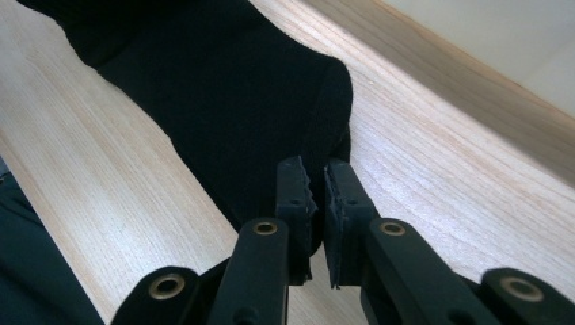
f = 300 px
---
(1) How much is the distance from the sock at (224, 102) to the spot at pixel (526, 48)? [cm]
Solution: around 12.6 cm
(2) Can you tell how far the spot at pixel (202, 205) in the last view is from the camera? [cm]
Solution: around 14.7 cm
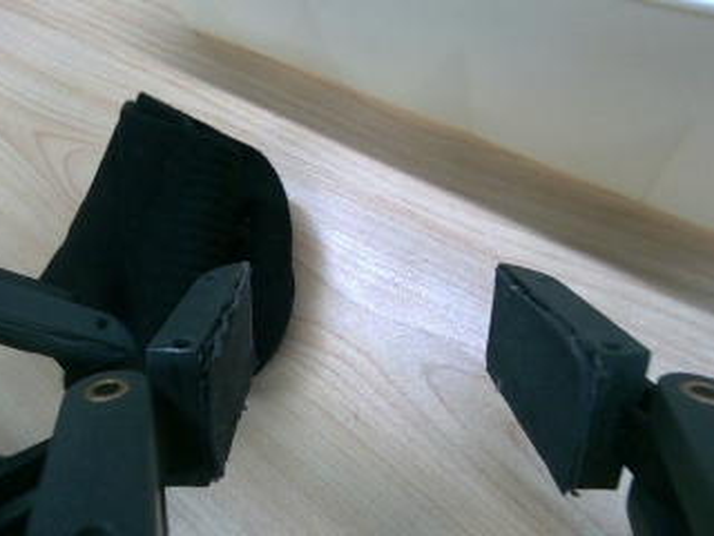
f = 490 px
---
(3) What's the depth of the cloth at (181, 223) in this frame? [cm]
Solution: around 15.2 cm
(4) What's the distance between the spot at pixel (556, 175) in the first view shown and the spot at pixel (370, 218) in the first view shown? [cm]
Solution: around 10.5 cm
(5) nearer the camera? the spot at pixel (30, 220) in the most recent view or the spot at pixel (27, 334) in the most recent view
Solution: the spot at pixel (27, 334) in the most recent view
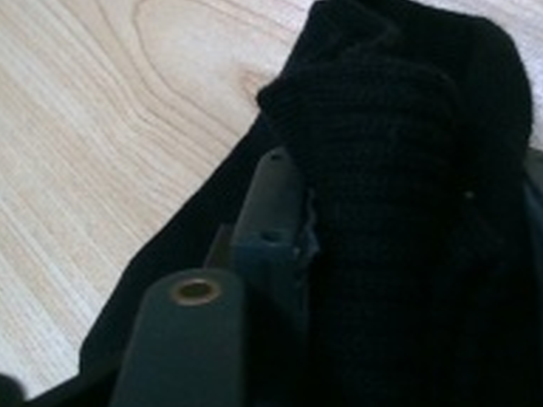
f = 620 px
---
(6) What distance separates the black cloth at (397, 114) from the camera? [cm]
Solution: around 8.0 cm
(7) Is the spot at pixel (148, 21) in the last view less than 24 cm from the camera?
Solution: yes
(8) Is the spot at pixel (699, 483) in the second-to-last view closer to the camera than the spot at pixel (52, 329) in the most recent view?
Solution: yes
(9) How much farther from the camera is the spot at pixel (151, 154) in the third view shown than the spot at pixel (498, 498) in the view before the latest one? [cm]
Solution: 2.1 cm
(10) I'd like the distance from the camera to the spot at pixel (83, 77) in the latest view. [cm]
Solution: around 17.0 cm
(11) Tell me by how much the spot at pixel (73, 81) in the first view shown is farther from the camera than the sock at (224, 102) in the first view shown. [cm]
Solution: around 3.8 cm
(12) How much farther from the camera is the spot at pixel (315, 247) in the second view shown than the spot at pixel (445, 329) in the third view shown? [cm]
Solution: 9.5 cm
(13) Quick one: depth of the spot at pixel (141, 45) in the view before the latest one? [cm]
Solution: around 24.3 cm
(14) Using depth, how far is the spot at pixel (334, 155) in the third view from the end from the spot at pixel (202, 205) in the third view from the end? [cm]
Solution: around 7.8 cm
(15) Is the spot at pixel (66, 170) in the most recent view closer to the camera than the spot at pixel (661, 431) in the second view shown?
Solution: no
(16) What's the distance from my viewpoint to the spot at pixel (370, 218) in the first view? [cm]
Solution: around 6.6 cm
